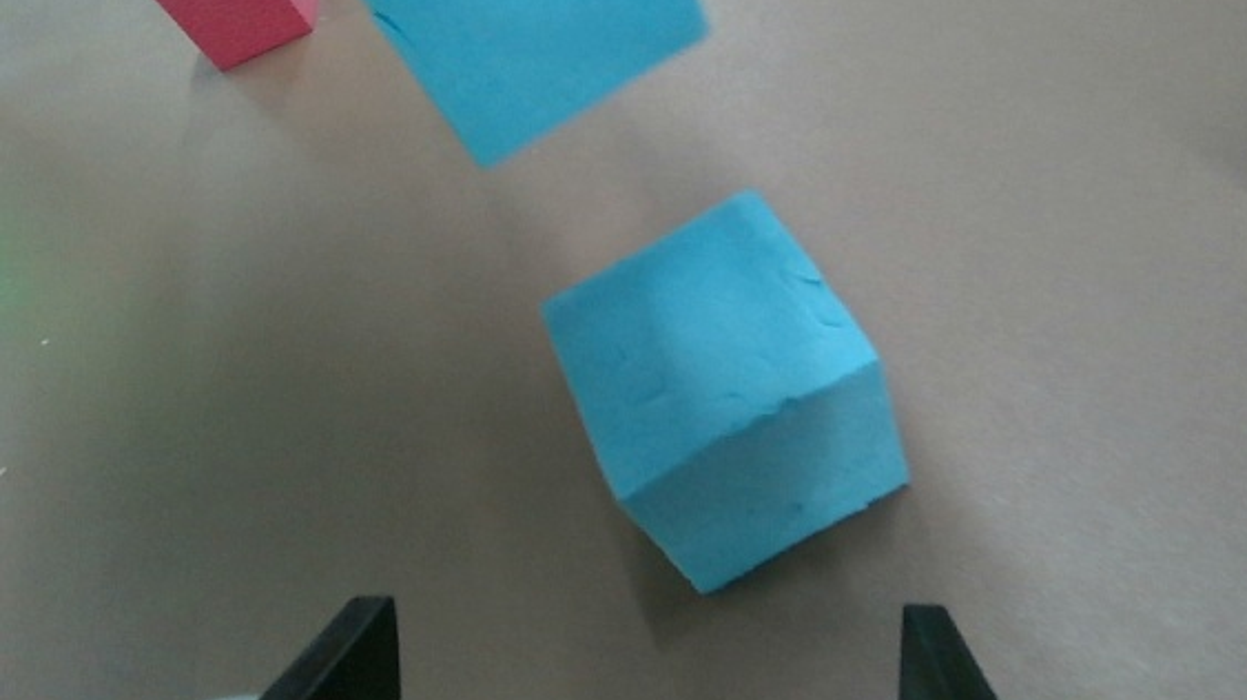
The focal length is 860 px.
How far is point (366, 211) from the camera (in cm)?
35.9
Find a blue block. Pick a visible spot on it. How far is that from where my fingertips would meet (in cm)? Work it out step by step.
Where the fingertips would meet: pixel (657, 621), depth ~ 16.4 cm
Blue block: pixel (725, 377), depth ~ 18.2 cm
Ahead = object depth - fingertip depth = 18.2 - 16.4 = 1.8 cm
Right of the fingertips ~ 1.3 cm
Down from the fingertips ~ -4.5 cm
Distance = sqrt(ahead**2 + right**2 + down**2) = sqrt(1.8**2 + 1.3**2 + (-4.5)**2) = 5.0 cm
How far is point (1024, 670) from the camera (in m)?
0.184
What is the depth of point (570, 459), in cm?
25.3
